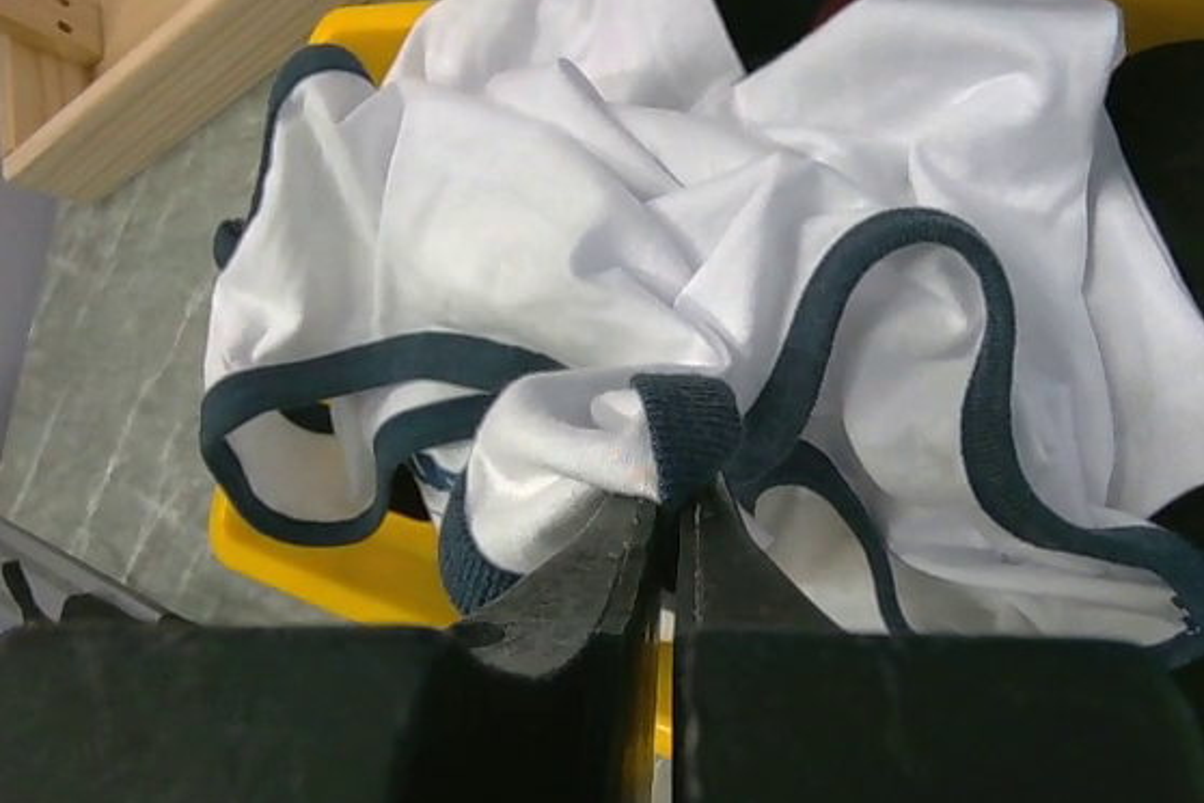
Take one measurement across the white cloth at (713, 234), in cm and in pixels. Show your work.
Real span ≈ 26.0 cm
Edges: (266, 172), (1190, 301)
Apparent span = √((1190 - 266)² + (301 - 172)²) = 933 px
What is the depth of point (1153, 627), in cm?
18.6
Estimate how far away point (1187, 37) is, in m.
0.224
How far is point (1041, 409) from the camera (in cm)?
18.5
